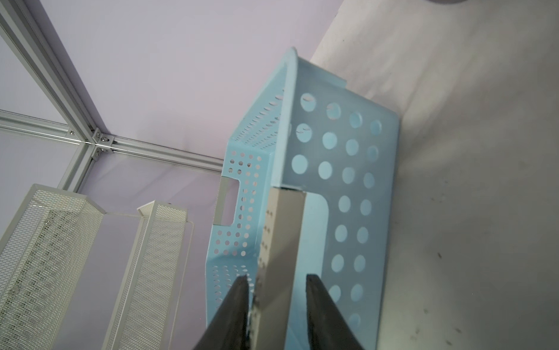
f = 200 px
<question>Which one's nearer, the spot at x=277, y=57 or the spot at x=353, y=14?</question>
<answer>spot at x=353, y=14</answer>
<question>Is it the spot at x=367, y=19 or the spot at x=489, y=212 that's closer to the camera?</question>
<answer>spot at x=489, y=212</answer>
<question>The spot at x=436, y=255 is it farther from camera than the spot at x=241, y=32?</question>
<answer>No.</answer>
